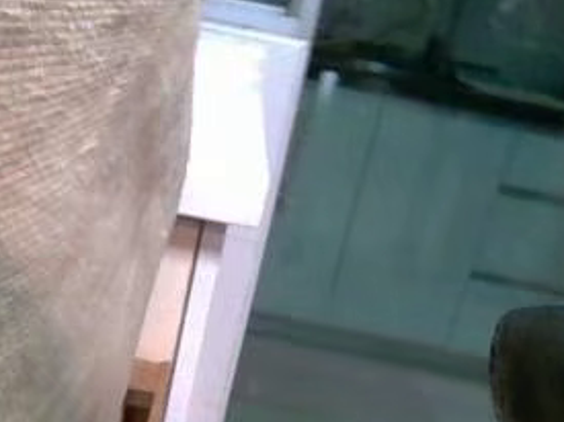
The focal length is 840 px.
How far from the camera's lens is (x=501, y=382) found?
104 mm

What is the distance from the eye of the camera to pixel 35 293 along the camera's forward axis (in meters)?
0.148

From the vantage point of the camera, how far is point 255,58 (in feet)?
3.404

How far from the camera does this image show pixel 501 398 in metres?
0.104

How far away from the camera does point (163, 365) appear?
67.7cm

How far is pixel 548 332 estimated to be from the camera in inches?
3.79

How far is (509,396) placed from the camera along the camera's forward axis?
0.101 meters

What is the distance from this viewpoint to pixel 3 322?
135 millimetres

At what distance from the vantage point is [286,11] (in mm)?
1070
